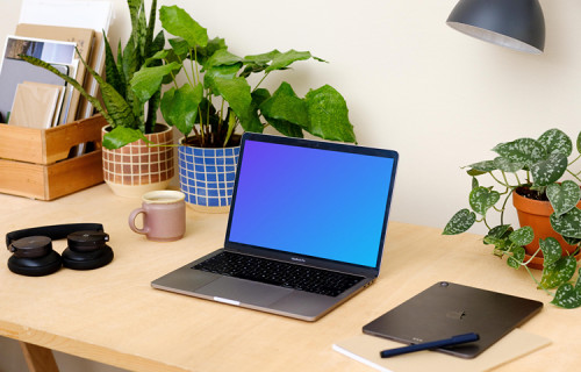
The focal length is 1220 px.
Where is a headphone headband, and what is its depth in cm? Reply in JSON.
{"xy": [52, 231], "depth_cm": 223.6}
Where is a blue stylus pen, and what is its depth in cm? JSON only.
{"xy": [431, 344], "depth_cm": 181.7}
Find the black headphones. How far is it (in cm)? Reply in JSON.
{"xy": [49, 259], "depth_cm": 209.6}
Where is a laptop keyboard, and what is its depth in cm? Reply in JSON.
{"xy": [279, 273], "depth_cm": 209.6}
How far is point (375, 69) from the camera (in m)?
2.413
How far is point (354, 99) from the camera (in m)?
2.450
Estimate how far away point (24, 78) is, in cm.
264.3
